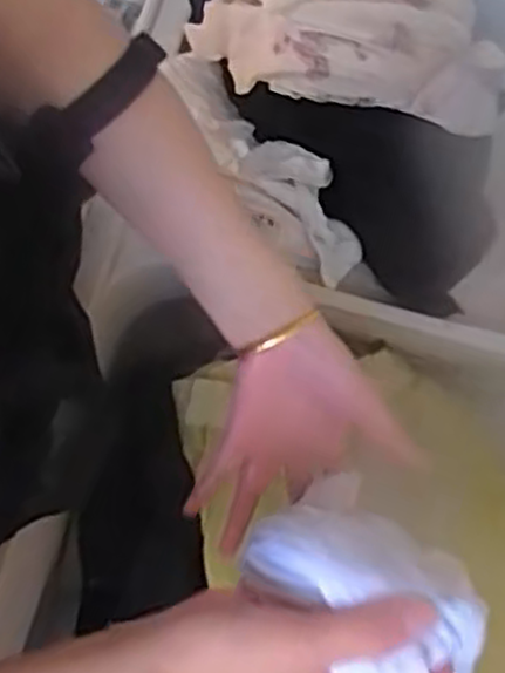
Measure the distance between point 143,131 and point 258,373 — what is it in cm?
15.8

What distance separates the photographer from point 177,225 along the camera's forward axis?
0.512 meters

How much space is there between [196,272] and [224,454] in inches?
4.57

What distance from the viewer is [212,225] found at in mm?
521

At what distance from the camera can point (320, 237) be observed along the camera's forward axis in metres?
0.744

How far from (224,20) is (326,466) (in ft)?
1.162

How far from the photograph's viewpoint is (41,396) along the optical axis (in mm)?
463

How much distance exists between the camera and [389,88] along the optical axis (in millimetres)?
711

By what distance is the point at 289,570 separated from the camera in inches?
17.18

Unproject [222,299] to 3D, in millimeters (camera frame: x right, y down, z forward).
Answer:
(-17, -23, 528)

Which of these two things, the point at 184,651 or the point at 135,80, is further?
the point at 135,80

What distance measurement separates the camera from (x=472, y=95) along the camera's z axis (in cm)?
76.9

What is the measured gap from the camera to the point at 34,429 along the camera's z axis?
0.466m

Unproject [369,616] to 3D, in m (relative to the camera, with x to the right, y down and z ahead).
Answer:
(0.052, 0.120, 0.412)

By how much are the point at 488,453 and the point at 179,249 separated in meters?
0.390

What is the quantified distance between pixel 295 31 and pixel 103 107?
0.767 ft

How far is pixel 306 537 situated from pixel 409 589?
0.053 metres

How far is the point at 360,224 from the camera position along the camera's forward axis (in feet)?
2.487

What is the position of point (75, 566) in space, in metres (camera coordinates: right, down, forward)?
(-0.136, 0.175, 0.748)
